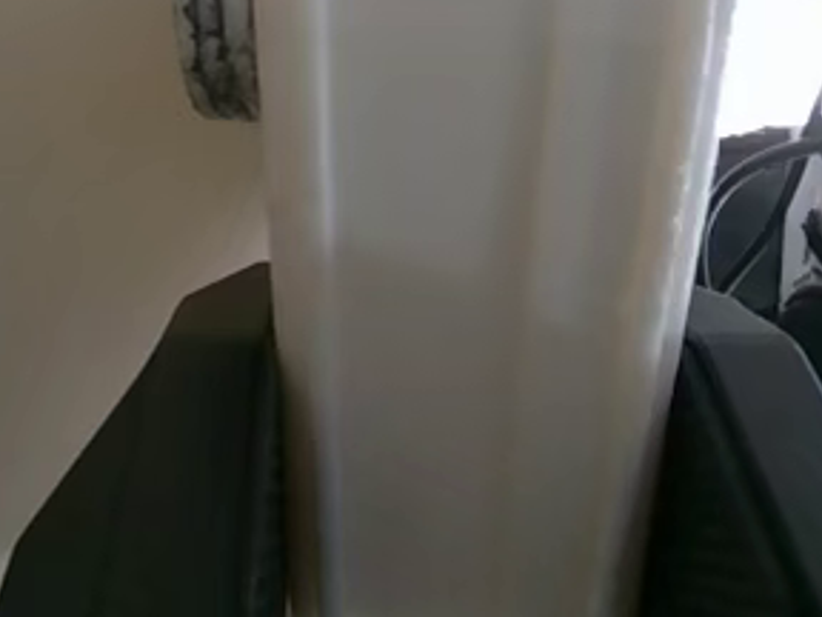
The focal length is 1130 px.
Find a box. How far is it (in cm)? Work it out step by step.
Pixel: (498, 241)
Edge pixels: (272, 264), (694, 264)
Span in the image = 694 − 272 = 422 px
True span ≈ 2.4 cm
Depth = focal length × true span ÷ span in the image = 1130 × 2.4 ÷ 422 = 6.4 cm
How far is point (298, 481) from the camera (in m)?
0.071
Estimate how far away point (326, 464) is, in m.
0.069
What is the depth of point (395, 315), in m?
0.065
